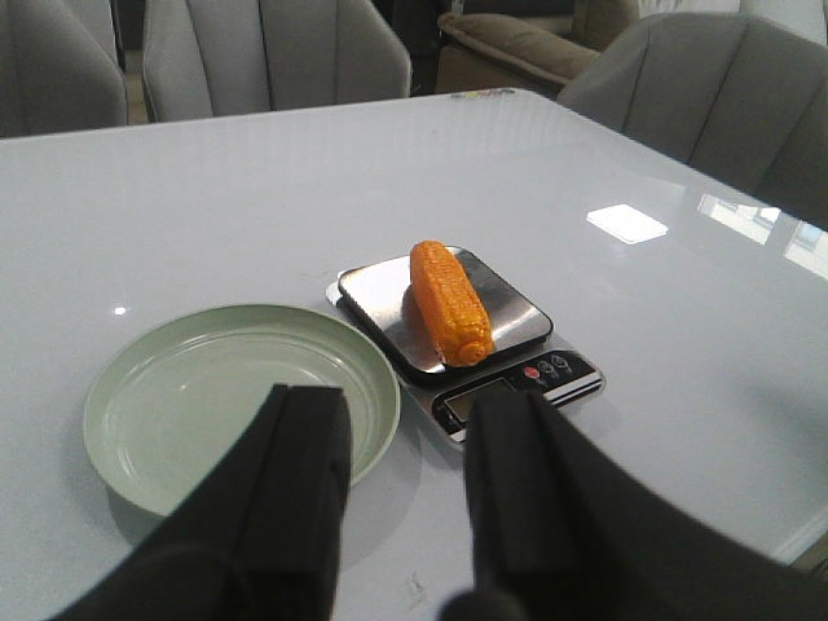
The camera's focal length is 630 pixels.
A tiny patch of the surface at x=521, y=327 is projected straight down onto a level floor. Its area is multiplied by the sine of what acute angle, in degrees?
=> 89°
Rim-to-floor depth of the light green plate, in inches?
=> 0.9 in
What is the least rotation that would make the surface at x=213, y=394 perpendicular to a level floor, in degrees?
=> 86°
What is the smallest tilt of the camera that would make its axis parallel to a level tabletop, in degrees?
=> 36°
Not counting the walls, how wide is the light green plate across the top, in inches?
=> 7.2 in
